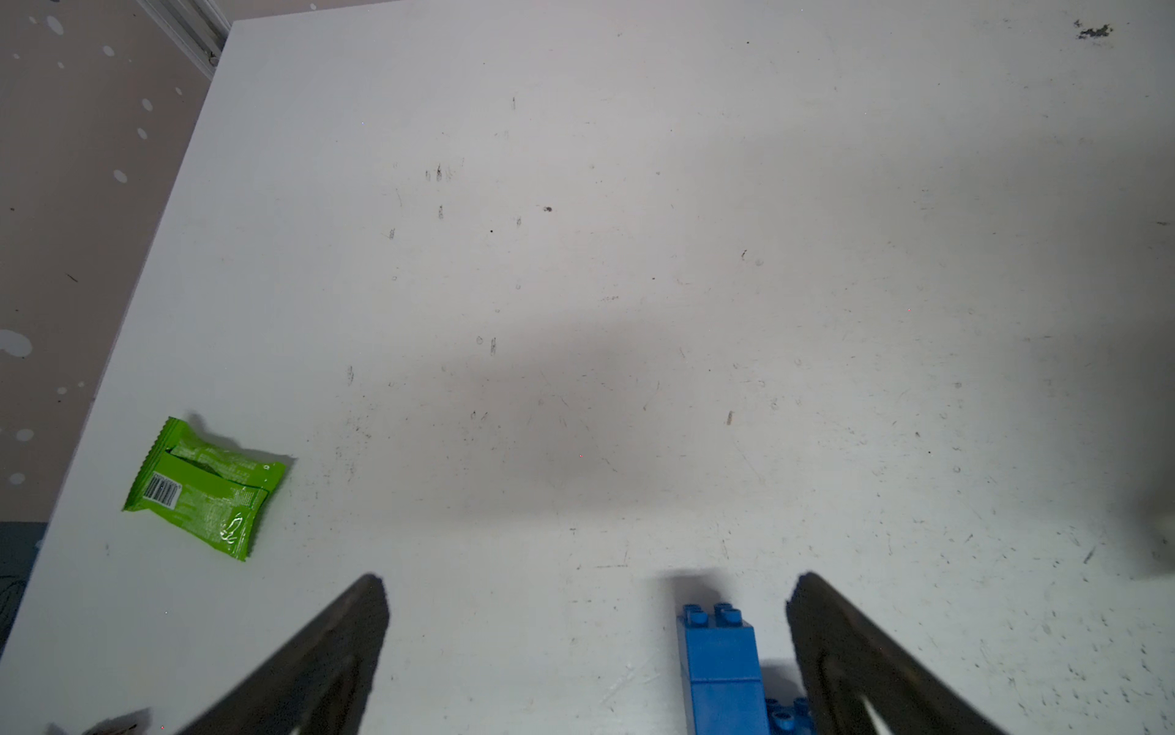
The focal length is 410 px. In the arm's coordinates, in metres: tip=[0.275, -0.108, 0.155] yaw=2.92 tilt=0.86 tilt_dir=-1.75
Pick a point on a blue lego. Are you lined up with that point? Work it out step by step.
Blue lego: at (728, 708)
Spot straight below the gripper: (597, 562)
Error right in the picture: about 0.056 m
Error up in the picture: about -0.053 m
Picture right, in the arm's axes = (cos(yaw), sin(yaw)) = (cos(2.92), sin(2.92)) = (-0.976, 0.220)
Picture up, in the arm's axes = (-sin(yaw), cos(yaw)) = (-0.220, -0.976)
Move = error right * picture right + error up * picture up = 0.056 * (-0.976, 0.220) + (-0.053) * (-0.220, -0.976) = (-0.043, 0.064) m
Target = tip + move = (0.275, -0.108) + (-0.043, 0.064) = (0.232, -0.044) m
Distance to move = sqrt((-0.043)^2 + 0.064^2) = 0.077 m
Lined up (within 0.02 m)? 0.077 >= 0.02, so no
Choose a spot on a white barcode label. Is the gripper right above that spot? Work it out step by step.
White barcode label: at (161, 491)
Spot straight below the gripper: (597, 562)
Error right in the picture: about -0.259 m
Error up in the picture: about 0.036 m
Picture right, in the arm's axes = (cos(yaw), sin(yaw)) = (cos(2.92), sin(2.92)) = (-0.976, 0.220)
Picture up, in the arm's axes = (-sin(yaw), cos(yaw)) = (-0.220, -0.976)
Move = error right * picture right + error up * picture up = -0.259 * (-0.976, 0.220) + 0.036 * (-0.220, -0.976) = (0.245, -0.092) m
Target = tip + move = (0.275, -0.108) + (0.245, -0.092) = (0.520, -0.200) m
Distance to move = sqrt(0.245^2 + (-0.092)^2) = 0.262 m
Lined up (within 0.02 m)? 0.262 >= 0.02, so no
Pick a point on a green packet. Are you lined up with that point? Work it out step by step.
Green packet: at (197, 483)
Spot straight below the gripper: (597, 562)
Error right in the picture: about -0.238 m
Error up in the picture: about 0.040 m
Picture right, in the arm's axes = (cos(yaw), sin(yaw)) = (cos(2.92), sin(2.92)) = (-0.976, 0.220)
Picture up, in the arm's axes = (-sin(yaw), cos(yaw)) = (-0.220, -0.976)
Move = error right * picture right + error up * picture up = -0.238 * (-0.976, 0.220) + 0.040 * (-0.220, -0.976) = (0.223, -0.091) m
Target = tip + move = (0.275, -0.108) + (0.223, -0.091) = (0.498, -0.199) m
Distance to move = sqrt(0.223^2 + (-0.091)^2) = 0.241 m
Lined up (within 0.02 m)? 0.241 >= 0.02, so no
